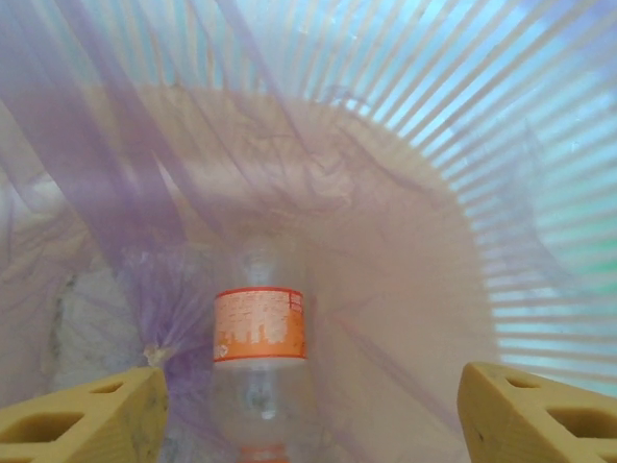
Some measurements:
Guess how far pixel x=172, y=337 is from the lens. Report lengths in mm. Answer in a sentence. -> The estimated depth of pixel x=172, y=337 from the camera is 278 mm.
Please report the distance between the lens and pixel x=70, y=385. Report lengths in mm. Answer in a sentence. -> Relative to the camera, pixel x=70, y=385 sits at a depth of 284 mm.
Camera distance of pixel x=524, y=457 (mm)? Answer in a sentence. -> The estimated depth of pixel x=524, y=457 from the camera is 67 mm.
Which of the two, pixel x=559, y=394 or pixel x=451, y=391, is further from the camera? Answer in a sentence. -> For pixel x=559, y=394 versus pixel x=451, y=391, the deeper object is pixel x=451, y=391.
I want to know how far pixel x=17, y=378 is from the camera. Report lengths in mm. Answer in a sentence. -> From the viewpoint of this photo, pixel x=17, y=378 is 246 mm away.
For the log: distance between pixel x=564, y=400 and pixel x=559, y=394 (mm)? Answer in a sentence. -> The distance separating pixel x=564, y=400 and pixel x=559, y=394 is roughly 2 mm.
Depth to pixel x=564, y=400, please. Report lengths in mm. Answer in a sentence. -> Pixel x=564, y=400 sits 71 mm from the camera.
